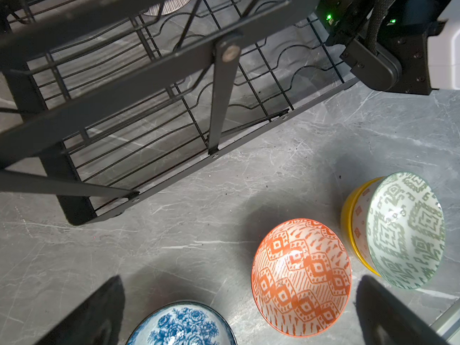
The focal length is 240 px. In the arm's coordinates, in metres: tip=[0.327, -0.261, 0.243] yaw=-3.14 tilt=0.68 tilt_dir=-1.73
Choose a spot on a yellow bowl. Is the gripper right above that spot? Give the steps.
Yellow bowl: pixel (347, 217)
Where the gripper would land: (216, 232)
Error right in the picture ~ 0.153 m
Error up in the picture ~ 0.018 m
Picture right, in the arm's axes = (cos(yaw), sin(yaw)) = (cos(-3.14), sin(-3.14)) = (-1.000, -0.002)
Picture up, in the arm's axes = (-sin(yaw), cos(yaw)) = (0.002, -1.000)
Move = error right * picture right + error up * picture up = 0.153 * (-1.000, -0.002) + 0.018 * (0.002, -1.000) = (-0.153, -0.018) m
Target = tip + move = (0.327, -0.261) + (-0.153, -0.018) = (0.174, -0.279) m
Distance to move = sqrt((-0.153)**2 + (-0.018)**2) = 0.154 m
Lined up (within 0.02 m)? 0.154 >= 0.02, so no
